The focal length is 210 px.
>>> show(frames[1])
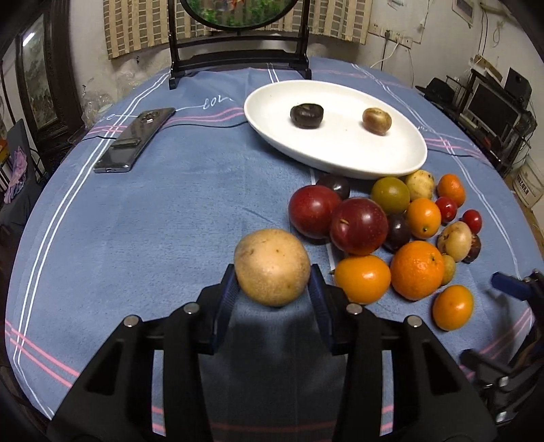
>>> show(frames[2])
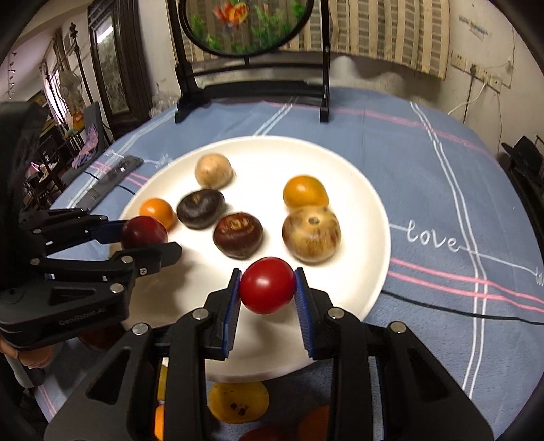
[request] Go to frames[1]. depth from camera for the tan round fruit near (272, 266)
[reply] The tan round fruit near (272, 266) sits about 4.0 in away.
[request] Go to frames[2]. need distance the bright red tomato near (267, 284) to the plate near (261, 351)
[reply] The distance is about 2.2 in.
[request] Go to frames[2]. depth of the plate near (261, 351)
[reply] 4.6 in or so.
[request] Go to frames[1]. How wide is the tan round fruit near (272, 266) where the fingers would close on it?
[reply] Approximately 1.6 in.
